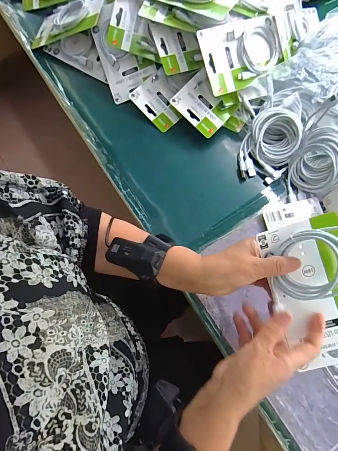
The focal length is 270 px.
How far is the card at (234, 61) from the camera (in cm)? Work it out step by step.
Edge pixels: (204, 66), (280, 45)
Real size ≈ 13.7 cm
Size in the image = √((280 − 204)² + (66 − 45)²) = 79 px
Depth = focal length × real size ÷ size in the image = 270 × 13.7 ÷ 79 = 46.8 cm
